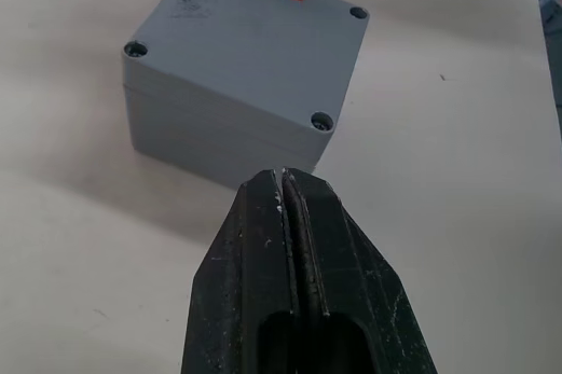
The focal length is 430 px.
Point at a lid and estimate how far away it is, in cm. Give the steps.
Location: (249, 32)
Edges: (160, 2), (351, 73)
Span in pixels = sqrt((351 - 160)**2 + (73 - 2)**2) = 204 px
Physical span ~ 7.5 cm
Distance from the camera = focal length * physical span / span in pixels = 430 * 7.5 / 204 = 15.8 cm
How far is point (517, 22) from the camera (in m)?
0.287
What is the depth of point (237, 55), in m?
0.148
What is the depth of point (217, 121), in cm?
14.9
